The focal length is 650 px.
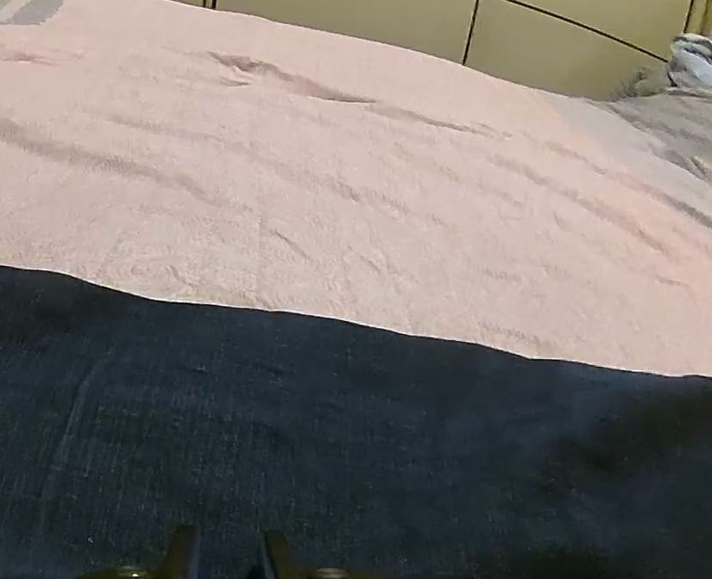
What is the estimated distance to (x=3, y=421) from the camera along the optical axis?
0.519 ft

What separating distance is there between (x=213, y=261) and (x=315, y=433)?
14.7 centimetres

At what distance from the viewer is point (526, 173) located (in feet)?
2.112

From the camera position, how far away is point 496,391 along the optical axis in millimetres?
223

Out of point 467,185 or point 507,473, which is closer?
point 507,473

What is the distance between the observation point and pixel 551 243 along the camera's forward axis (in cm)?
49.9

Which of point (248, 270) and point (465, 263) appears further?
point (465, 263)

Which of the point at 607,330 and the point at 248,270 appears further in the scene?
the point at 607,330

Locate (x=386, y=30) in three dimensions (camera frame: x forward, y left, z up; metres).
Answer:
(1.973, -0.125, 0.835)

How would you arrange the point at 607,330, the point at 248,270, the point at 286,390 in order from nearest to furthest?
the point at 286,390 < the point at 248,270 < the point at 607,330

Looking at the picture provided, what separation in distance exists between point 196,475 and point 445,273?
9.97 inches

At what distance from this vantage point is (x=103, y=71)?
2.027 feet

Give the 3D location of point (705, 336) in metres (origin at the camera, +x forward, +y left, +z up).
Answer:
(0.442, -0.268, -0.022)

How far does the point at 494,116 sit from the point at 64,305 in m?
0.716

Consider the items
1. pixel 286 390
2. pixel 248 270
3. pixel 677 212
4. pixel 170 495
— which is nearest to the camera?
pixel 170 495

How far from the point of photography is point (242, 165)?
0.455m

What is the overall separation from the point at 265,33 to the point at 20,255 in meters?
0.759

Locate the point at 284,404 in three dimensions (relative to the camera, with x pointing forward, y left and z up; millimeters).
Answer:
(194, 22, -35)

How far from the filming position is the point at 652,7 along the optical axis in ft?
6.630

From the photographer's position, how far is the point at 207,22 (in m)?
0.916

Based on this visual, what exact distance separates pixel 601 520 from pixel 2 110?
0.510 metres

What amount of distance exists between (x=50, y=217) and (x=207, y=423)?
20.1 centimetres

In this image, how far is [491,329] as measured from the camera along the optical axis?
343 mm
